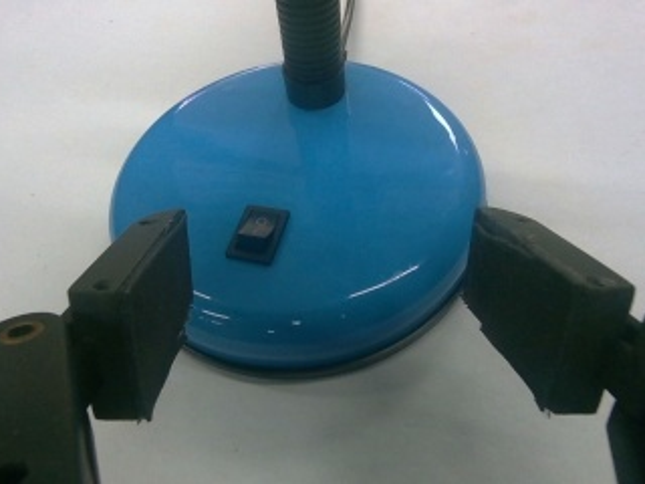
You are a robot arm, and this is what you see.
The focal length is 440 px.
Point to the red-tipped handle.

not visible

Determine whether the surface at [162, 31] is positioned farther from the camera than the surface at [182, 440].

yes

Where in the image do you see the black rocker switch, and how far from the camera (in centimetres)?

[261, 230], 13.9 cm

